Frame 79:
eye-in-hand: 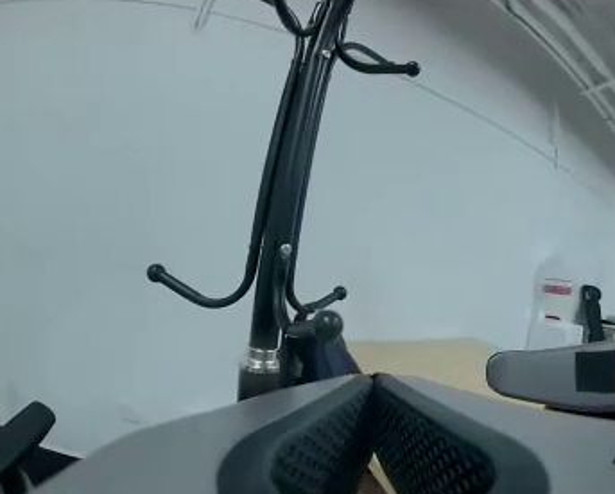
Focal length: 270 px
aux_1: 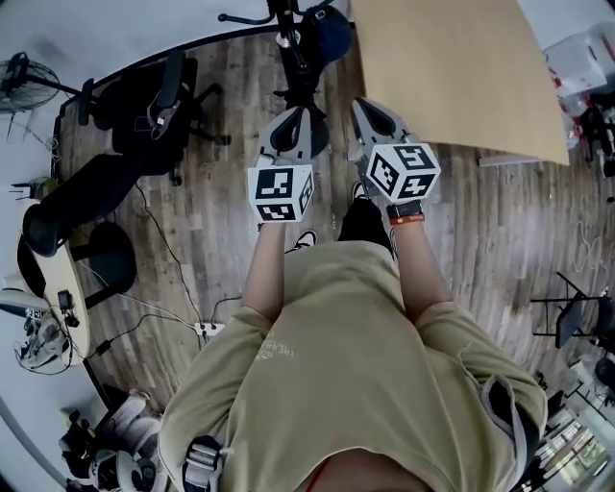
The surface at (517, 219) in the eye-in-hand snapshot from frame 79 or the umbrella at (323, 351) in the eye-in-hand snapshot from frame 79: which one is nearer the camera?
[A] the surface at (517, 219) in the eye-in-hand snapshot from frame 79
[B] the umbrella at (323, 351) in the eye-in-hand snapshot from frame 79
[B]
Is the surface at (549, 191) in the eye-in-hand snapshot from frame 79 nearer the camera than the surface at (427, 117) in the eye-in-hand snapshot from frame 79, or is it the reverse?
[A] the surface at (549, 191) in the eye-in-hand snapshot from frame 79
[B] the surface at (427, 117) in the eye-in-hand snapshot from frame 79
[B]
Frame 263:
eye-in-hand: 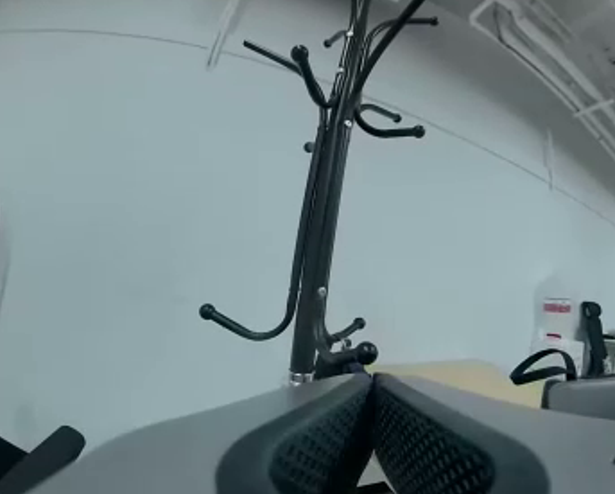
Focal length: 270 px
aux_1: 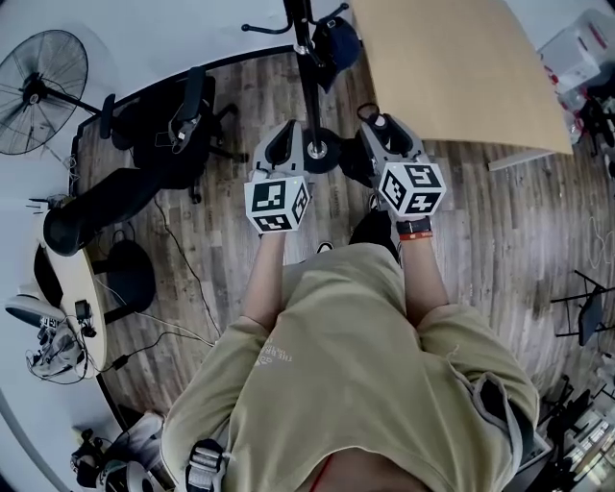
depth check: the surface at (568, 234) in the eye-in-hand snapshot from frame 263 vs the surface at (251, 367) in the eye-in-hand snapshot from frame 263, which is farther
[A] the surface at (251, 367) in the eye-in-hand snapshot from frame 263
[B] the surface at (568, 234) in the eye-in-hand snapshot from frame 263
[B]
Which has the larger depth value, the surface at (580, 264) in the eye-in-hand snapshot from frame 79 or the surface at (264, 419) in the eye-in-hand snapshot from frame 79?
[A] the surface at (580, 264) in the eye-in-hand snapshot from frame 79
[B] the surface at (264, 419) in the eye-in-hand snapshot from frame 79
[A]
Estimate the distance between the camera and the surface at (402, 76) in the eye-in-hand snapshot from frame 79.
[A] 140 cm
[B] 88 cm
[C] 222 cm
[A]
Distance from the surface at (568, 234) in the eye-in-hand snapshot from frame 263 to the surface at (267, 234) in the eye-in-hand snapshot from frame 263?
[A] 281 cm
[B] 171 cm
[A]
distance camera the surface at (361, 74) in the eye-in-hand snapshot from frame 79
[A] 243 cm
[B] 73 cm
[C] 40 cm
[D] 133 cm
[D]
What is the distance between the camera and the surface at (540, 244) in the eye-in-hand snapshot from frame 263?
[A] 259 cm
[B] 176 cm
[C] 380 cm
[B]
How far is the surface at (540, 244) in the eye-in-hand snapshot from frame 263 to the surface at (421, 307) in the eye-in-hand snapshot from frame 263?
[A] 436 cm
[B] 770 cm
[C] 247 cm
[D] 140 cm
[D]
